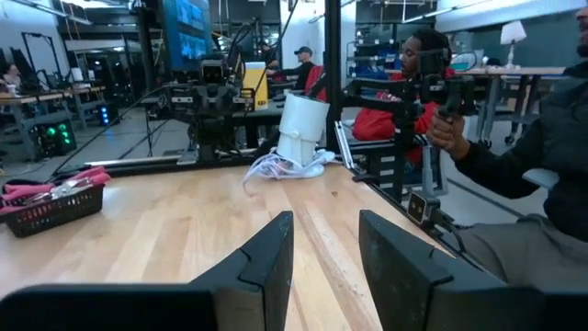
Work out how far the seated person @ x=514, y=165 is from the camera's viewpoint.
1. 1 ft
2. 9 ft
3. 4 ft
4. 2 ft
4
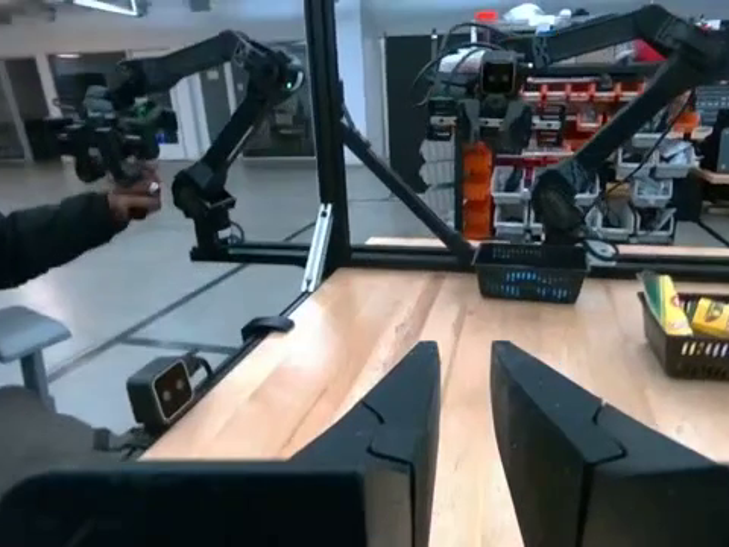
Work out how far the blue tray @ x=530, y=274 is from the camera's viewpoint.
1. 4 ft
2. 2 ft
2
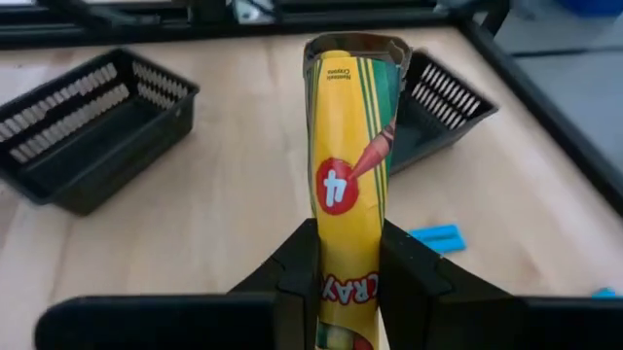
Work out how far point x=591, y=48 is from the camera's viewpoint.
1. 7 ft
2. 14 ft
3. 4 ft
1
